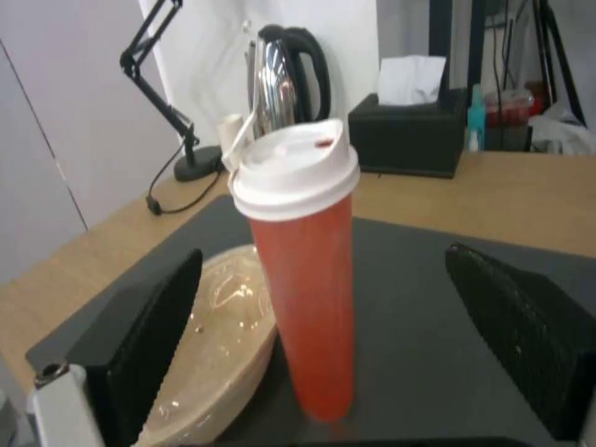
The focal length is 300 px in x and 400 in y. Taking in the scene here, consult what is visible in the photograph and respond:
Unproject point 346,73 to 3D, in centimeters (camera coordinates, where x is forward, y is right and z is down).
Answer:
(71.2, 11.0, -26.8)

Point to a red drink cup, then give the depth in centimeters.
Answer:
(311,279), 20.3 centimeters

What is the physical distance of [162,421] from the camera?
25.4cm

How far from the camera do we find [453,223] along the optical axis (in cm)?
45.7

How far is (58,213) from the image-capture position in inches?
40.38

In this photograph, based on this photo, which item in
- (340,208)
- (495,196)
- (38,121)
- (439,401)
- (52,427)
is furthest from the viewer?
(38,121)

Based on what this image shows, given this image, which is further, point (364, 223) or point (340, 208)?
point (364, 223)

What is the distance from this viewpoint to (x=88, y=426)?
0.062 meters

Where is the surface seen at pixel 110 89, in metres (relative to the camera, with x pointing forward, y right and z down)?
(1.051, -0.665, -0.355)

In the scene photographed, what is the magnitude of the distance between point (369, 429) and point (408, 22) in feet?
2.310

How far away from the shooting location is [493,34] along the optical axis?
1383 millimetres

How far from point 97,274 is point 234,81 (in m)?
0.578

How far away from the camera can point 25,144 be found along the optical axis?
3.072ft

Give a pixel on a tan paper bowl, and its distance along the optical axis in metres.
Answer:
(223,347), 0.335 metres

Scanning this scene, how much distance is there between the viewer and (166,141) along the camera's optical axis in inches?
47.47

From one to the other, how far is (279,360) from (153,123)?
1.068m

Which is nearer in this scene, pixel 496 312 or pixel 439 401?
pixel 496 312

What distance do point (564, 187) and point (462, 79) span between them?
80.9 centimetres

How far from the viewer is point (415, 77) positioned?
57.7 cm
